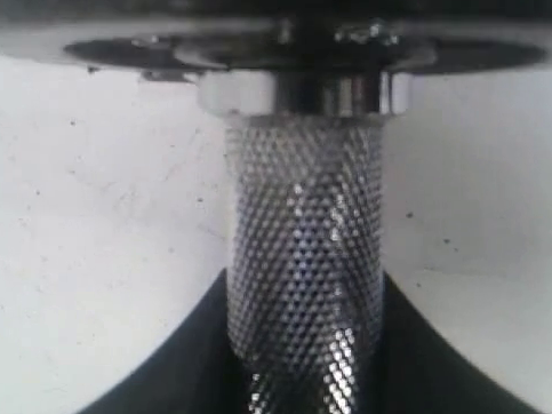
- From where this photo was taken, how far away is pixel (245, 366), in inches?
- about 3.5 in
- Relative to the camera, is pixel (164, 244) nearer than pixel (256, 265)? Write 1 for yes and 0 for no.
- 0
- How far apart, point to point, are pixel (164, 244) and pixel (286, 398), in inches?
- about 2.8 in
